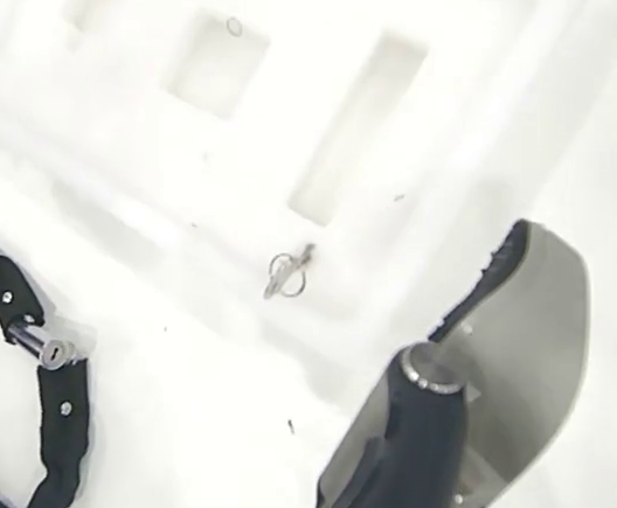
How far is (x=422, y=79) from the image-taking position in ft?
0.925

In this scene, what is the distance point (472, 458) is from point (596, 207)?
0.801 feet

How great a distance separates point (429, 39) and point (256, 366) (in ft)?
0.640

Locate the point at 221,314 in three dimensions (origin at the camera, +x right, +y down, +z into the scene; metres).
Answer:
(-0.052, 0.035, 0.333)

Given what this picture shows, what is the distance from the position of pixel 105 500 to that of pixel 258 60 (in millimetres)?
284

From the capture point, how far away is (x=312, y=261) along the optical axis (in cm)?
28.9

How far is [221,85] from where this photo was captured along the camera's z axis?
0.300 meters

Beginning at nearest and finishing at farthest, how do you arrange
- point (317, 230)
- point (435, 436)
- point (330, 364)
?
1. point (435, 436)
2. point (317, 230)
3. point (330, 364)

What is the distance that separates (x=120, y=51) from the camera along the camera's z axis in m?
0.307

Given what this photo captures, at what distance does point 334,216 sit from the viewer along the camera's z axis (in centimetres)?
29.0

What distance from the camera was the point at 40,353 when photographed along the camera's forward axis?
30.1 cm

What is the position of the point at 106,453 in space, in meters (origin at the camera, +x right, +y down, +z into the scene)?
(-0.126, 0.127, 0.344)

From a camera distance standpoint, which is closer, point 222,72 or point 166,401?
point 222,72

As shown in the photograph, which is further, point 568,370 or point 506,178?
point 506,178

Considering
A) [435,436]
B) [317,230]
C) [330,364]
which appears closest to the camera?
[435,436]

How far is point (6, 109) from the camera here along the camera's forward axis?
12.33 inches

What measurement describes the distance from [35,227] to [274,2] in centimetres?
21.3

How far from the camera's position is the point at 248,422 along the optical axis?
0.331 meters

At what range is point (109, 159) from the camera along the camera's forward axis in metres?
0.305

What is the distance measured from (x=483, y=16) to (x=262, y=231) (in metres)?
0.144

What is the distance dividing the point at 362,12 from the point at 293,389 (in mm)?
204

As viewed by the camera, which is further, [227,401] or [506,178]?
[227,401]

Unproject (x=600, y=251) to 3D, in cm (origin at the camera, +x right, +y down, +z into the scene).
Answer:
(13.3, -0.2, 30.0)
